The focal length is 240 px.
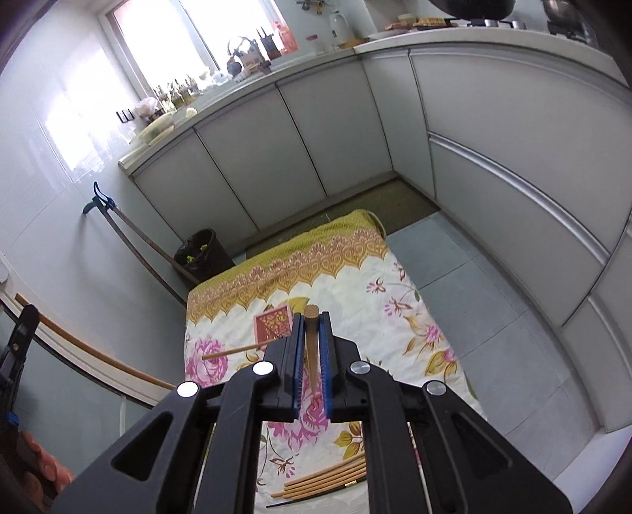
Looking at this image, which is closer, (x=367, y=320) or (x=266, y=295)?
(x=367, y=320)

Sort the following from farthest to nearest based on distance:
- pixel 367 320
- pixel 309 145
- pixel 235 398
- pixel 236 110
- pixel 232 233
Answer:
pixel 232 233 → pixel 309 145 → pixel 236 110 → pixel 367 320 → pixel 235 398

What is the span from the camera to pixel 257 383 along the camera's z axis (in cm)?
7.0

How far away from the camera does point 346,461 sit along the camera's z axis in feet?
0.967

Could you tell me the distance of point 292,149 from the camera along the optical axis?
3.425 feet

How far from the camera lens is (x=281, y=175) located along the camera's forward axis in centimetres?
111.3

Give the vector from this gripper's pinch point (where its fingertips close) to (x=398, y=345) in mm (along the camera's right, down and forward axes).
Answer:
(158, 118, 280)

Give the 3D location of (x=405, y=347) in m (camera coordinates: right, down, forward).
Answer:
(0.169, 0.155, 0.401)

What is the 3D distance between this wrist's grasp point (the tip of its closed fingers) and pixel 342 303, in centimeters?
40.0

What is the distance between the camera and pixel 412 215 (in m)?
1.058

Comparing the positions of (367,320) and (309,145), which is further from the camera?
(309,145)

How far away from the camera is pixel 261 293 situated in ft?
2.049

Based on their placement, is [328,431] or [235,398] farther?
[328,431]

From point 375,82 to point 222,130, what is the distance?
27.75 inches

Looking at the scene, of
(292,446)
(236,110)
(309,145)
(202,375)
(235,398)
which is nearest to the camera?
(235,398)

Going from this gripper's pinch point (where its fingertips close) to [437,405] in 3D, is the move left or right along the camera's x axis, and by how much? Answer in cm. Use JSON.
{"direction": "right", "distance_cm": 3.6}

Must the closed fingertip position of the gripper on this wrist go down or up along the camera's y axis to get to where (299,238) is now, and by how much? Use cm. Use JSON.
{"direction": "up", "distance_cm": 10.3}

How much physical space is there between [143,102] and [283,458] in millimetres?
1852

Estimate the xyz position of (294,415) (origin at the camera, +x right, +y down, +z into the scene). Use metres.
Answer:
(-0.005, 0.047, 0.064)

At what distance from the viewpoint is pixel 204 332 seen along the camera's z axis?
1.977 ft

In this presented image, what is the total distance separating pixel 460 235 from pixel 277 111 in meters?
0.945

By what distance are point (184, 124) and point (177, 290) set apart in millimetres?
739

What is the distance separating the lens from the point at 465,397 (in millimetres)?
291

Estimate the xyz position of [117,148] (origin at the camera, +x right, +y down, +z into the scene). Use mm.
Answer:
(-962, -560, 817)

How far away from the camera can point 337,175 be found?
1.185m

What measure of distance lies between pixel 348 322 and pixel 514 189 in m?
0.555

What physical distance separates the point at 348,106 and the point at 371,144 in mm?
237
